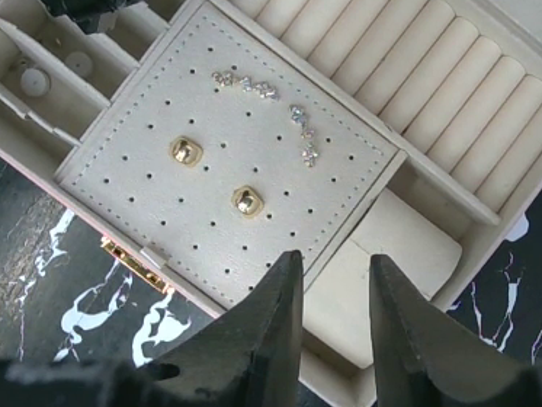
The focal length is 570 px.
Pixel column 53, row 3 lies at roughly 172 mm from the camera.
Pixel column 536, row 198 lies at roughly 305 mm from the camera.
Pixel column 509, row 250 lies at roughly 307 mm from the camera.
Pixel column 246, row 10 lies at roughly 244 mm from the camera.
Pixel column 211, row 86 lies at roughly 239 mm from the camera.
